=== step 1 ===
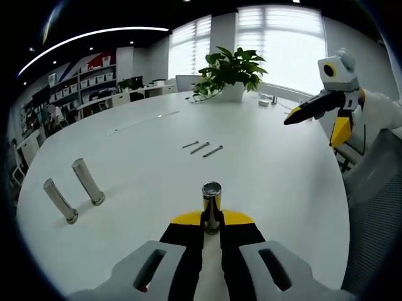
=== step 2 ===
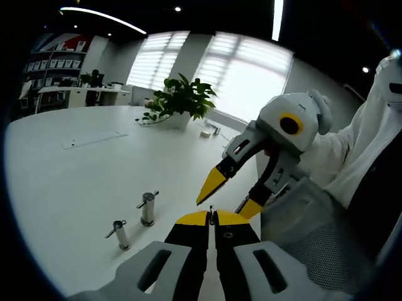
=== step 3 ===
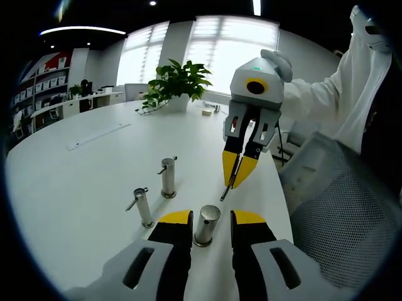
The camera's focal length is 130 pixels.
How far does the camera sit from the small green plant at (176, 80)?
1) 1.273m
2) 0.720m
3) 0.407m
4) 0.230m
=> 2
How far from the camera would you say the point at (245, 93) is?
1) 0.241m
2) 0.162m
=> 2
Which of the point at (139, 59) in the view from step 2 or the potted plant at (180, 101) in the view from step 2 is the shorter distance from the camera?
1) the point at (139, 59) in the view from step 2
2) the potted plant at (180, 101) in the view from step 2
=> 2
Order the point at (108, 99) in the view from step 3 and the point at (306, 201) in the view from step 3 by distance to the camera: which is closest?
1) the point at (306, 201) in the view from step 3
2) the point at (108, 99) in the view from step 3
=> 1
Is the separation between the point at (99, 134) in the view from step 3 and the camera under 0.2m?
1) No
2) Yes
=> 1
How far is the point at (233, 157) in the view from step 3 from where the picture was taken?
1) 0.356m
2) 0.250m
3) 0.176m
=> 3
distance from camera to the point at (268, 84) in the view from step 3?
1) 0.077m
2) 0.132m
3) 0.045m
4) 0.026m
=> 2
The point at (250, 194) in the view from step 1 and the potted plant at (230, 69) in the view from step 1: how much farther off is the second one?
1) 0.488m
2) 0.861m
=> 1
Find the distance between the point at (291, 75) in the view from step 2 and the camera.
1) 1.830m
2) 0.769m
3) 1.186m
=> 1
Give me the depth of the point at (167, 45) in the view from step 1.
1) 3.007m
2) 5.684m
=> 1
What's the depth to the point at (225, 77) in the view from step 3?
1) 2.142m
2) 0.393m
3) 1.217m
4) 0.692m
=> 1
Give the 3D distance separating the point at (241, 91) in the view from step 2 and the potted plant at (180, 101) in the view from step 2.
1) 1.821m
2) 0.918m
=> 1
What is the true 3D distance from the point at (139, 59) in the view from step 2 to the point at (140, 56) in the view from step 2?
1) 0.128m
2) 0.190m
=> 1
